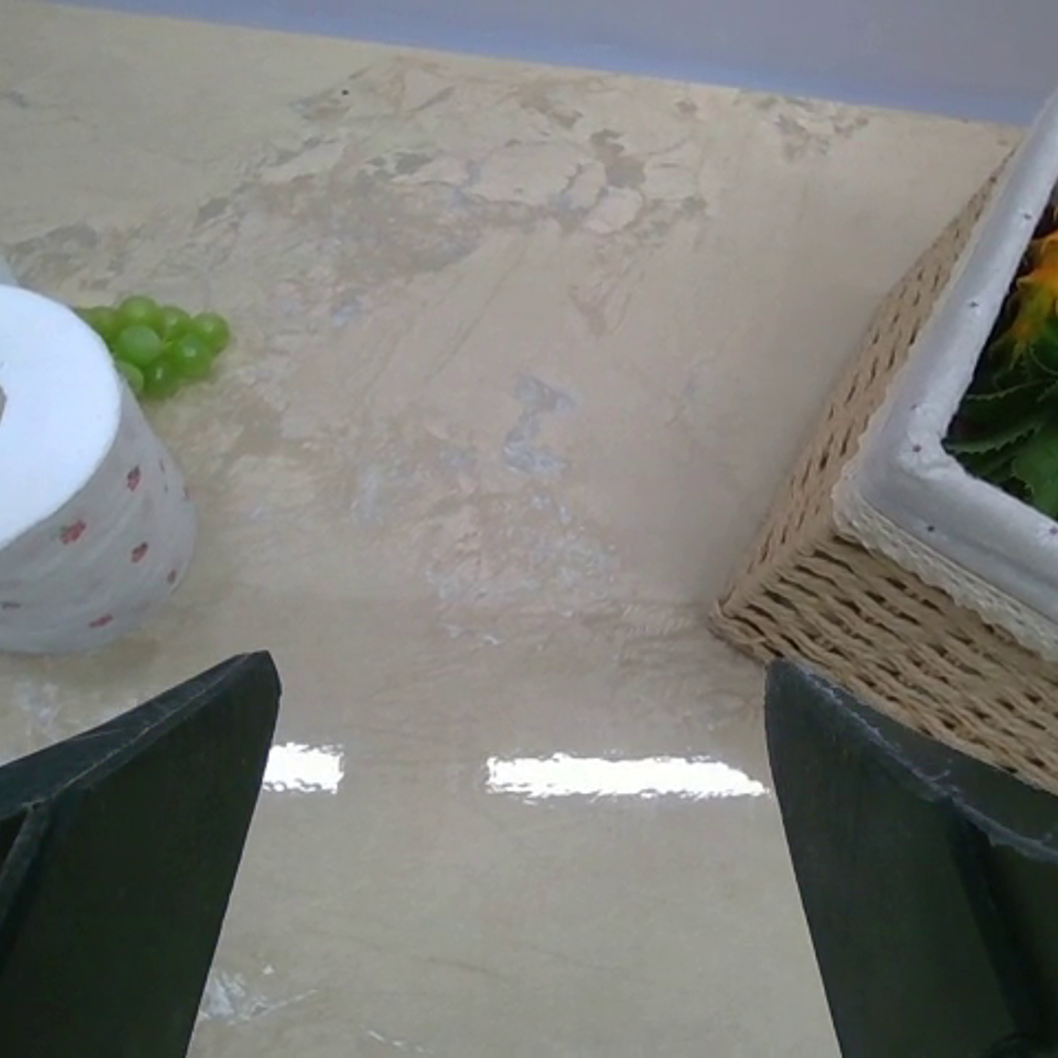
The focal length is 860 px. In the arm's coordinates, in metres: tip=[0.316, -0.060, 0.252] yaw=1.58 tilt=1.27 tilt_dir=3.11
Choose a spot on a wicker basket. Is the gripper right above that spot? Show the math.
Wicker basket: at (812, 596)
Spot straight below the gripper: (467, 822)
Error right in the picture ≈ 0.131 m
Error up in the picture ≈ 0.080 m
Picture right, in the arm's axes = (cos(yaw), sin(yaw)) = (cos(1.58), sin(1.58)) = (-0.009, 1.000)
Picture up, in the arm's axes = (-sin(yaw), cos(yaw)) = (-1.000, -0.009)
Move = error right × picture right + error up × picture up = 0.131 × (-0.009, 1.000) + 0.080 × (-1.000, -0.009) = (-0.081, 0.130) m
Target = tip + move = (0.316, -0.060) + (-0.081, 0.130) = (0.235, 0.070) m
Length of the move = √((-0.081)² + 0.130²) = 0.153 m
Lined up (within 0.02 m)? 0.153 ≥ 0.02, so no
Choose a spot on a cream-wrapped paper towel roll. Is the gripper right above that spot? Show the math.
Cream-wrapped paper towel roll: at (18, 505)
Spot straight below the gripper: (467, 822)
Error right in the picture ≈ -0.151 m
Error up in the picture ≈ 0.082 m
Picture right, in the arm's axes = (cos(yaw), sin(yaw)) = (cos(1.58), sin(1.58)) = (-0.009, 1.000)
Picture up, in the arm's axes = (-sin(yaw), cos(yaw)) = (-1.000, -0.009)
Move = error right × picture right + error up × picture up = -0.151 × (-0.009, 1.000) + 0.082 × (-1.000, -0.009) = (-0.081, -0.152) m
Target = tip + move = (0.316, -0.060) + (-0.081, -0.152) = (0.235, -0.212) m
Length of the move = √((-0.081)² + (-0.152)²) = 0.172 m
Lined up (within 0.02 m)? 0.172 ≥ 0.02, so no
